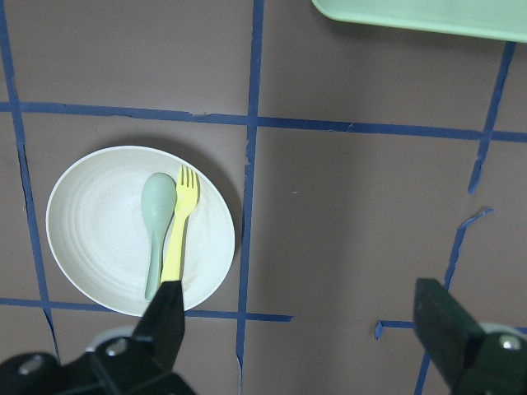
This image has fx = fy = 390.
1. Estimate how much forward motion is left before the fingertips draw even with the off-white plate seen at (97, 240). I need it in mm. No need to be exact. Tell me briefly.
Roughly 259 millimeters ahead of the tips.
2. Work out how far left or right the off-white plate seen at (97, 240) is from the claw. I need it in mm. No need to be exact. Reply in plain English.
Roughly 210 millimeters to the left for the off-white plate seen at (97, 240).
3. Which way, and how far, should the hand shift sideways to be centered on the mint-green spoon, in mm? No need to be exact. Reply in plain English.
133 millimeters to the left to line up with the mint-green spoon.
4. Determine whether the fork is within 480 millimeters of the end-effector fingertips. Reply YES or NO.
YES
